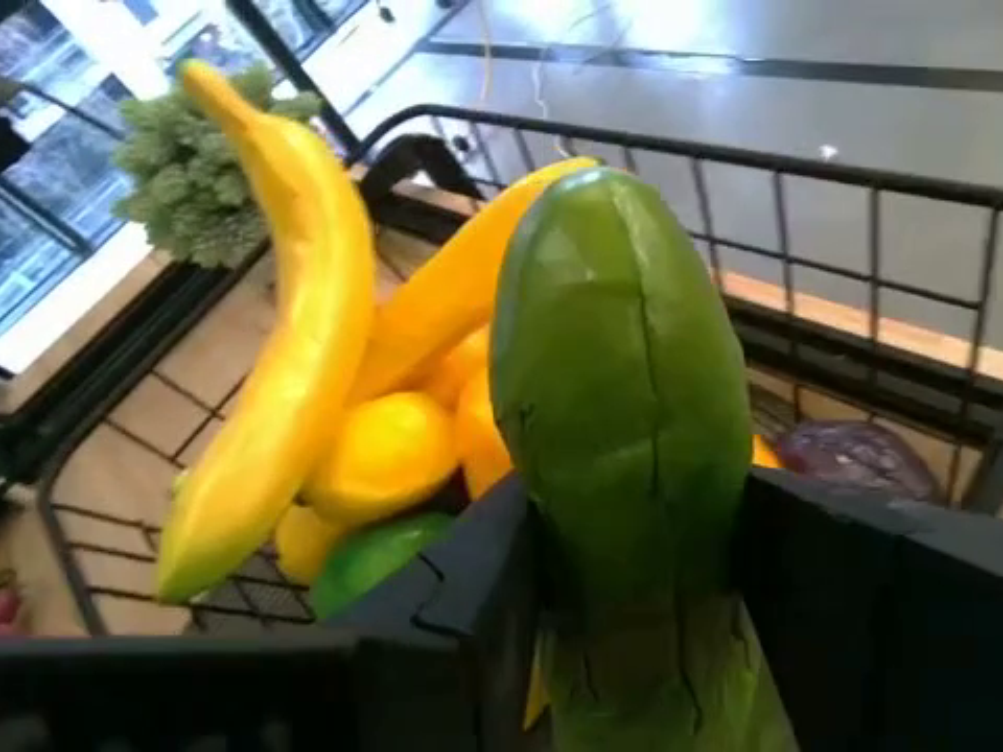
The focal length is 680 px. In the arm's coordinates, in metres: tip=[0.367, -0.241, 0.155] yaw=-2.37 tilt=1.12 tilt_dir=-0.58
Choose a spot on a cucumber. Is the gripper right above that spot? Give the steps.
Cucumber: pixel (619, 452)
Spot straight below the gripper: (638, 493)
Gap right in the image ~ 0.006 m (measured in the arm's xy plane; from this camera angle, the point appears left of the landing spot)
Gap up in the image ~ -0.010 m (measured in the arm's xy plane; from this camera angle, the point appears above the landing spot)
Image right, in the arm's axes = (cos(yaw), sin(yaw)) = (cos(-2.37), sin(-2.37)) = (-0.717, -0.697)
Image up, in the arm's axes = (-sin(yaw), cos(yaw)) = (0.697, -0.717)
Move = gap right * image right + gap up * image up = 0.006 * (-0.717, -0.697) + (-0.010) * (0.697, -0.717) = (-0.011, 0.003) m
Goal = tip + move = (0.367, -0.241) + (-0.011, 0.003) = (0.356, -0.238) m
Length of the move = sqrt((-0.011)**2 + 0.003**2) = 0.011 m
Lined up (within 0.02 m)? 0.011 < 0.02, so yes
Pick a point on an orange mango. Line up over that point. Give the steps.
Orange mango: pixel (450, 283)
Spot straight below the gripper: (638, 493)
Gap right in the image ~ -0.088 m
Gap up in the image ~ 0.147 m
Image right, in the arm's axes = (cos(yaw), sin(yaw)) = (cos(-2.37), sin(-2.37)) = (-0.717, -0.697)
Image up, in the arm's axes = (-sin(yaw), cos(yaw)) = (0.697, -0.717)
Move = gap right * image right + gap up * image up = -0.088 * (-0.717, -0.697) + 0.147 * (0.697, -0.717) = (0.166, -0.044) m
Goal = tip + move = (0.367, -0.241) + (0.166, -0.044) = (0.533, -0.285) m
Length of the move = sqrt(0.166**2 + (-0.044)**2) = 0.172 m
Lined up before the move (within 0.02 m)? 0.172 >= 0.02, so no
